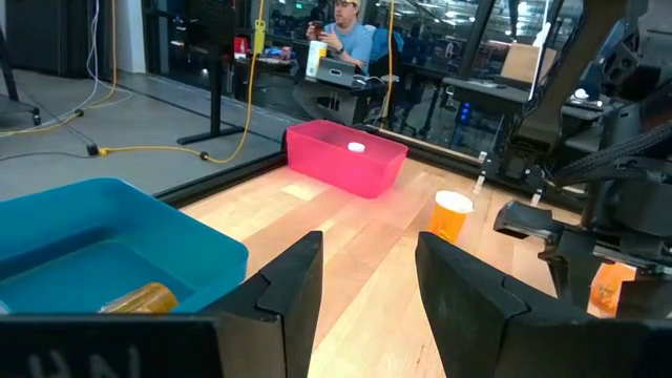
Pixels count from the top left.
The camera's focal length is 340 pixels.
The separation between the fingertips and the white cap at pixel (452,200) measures 344 mm.
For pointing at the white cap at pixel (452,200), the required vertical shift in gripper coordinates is down.
